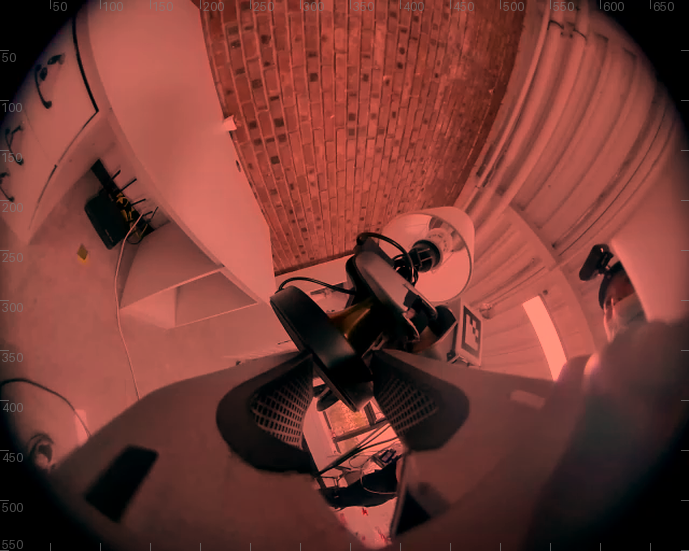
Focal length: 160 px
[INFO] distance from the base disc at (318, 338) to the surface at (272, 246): 49.8 inches
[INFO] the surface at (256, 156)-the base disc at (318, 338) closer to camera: the base disc at (318, 338)
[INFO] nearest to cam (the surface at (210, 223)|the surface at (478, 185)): the surface at (210, 223)
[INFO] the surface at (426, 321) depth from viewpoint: 6.5 inches
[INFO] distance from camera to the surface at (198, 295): 28.4 inches
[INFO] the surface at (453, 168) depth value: 43.1 inches
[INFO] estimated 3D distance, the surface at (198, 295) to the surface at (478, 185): 89.9 inches
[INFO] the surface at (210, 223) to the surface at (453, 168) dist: 65.8 inches
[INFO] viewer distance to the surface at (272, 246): 47.7 inches
